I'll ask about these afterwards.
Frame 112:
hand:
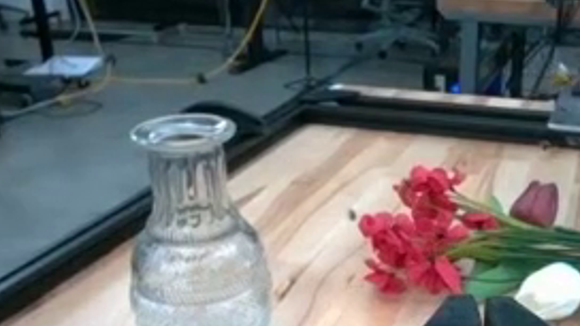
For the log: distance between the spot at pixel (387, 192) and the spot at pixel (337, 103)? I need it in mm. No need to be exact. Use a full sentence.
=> Taking depth into account, the spot at pixel (387, 192) and the spot at pixel (337, 103) are 251 mm apart.
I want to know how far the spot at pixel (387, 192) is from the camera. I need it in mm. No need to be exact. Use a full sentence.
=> Measured from the camera, the spot at pixel (387, 192) is 617 mm away.
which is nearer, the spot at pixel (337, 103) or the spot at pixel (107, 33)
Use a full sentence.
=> Depth-wise, of the spot at pixel (337, 103) and the spot at pixel (107, 33), the nearer is the spot at pixel (337, 103).
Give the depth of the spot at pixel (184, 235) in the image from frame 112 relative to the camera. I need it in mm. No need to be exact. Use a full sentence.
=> From the lens, the spot at pixel (184, 235) in the image from frame 112 is about 354 mm away.
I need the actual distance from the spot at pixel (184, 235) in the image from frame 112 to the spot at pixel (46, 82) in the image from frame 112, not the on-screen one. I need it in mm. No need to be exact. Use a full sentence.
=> The spot at pixel (184, 235) in the image from frame 112 and the spot at pixel (46, 82) in the image from frame 112 are 4209 mm apart.
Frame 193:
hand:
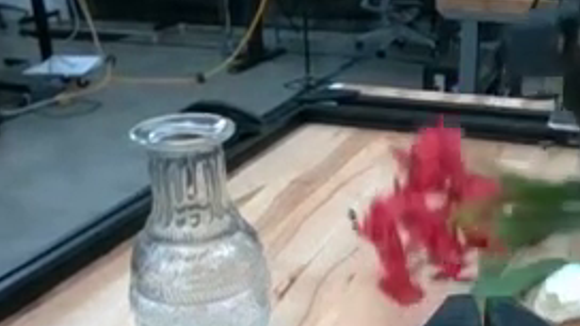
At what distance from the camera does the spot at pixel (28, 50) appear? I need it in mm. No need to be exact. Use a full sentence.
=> The range from the camera to the spot at pixel (28, 50) is 4863 mm.
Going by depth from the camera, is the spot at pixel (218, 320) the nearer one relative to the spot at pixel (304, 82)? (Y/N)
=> Y
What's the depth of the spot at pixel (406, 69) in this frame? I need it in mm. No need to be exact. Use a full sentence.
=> The spot at pixel (406, 69) has a depth from the camera of 4387 mm.
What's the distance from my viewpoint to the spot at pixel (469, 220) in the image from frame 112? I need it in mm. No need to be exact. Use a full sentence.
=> The distance between the lens and the spot at pixel (469, 220) in the image from frame 112 is 459 mm.
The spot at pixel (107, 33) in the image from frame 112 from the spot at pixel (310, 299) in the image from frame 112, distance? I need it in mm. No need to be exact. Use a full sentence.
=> Taking depth into account, the spot at pixel (107, 33) in the image from frame 112 and the spot at pixel (310, 299) in the image from frame 112 are 5508 mm apart.
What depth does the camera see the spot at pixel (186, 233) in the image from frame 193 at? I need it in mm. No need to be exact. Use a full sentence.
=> Relative to the camera, the spot at pixel (186, 233) in the image from frame 193 sits at a depth of 354 mm.
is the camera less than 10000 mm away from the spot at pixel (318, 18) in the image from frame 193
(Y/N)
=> Y
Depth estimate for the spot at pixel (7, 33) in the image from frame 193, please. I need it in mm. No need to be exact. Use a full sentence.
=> The camera is separated from the spot at pixel (7, 33) in the image from frame 193 by 5075 mm.
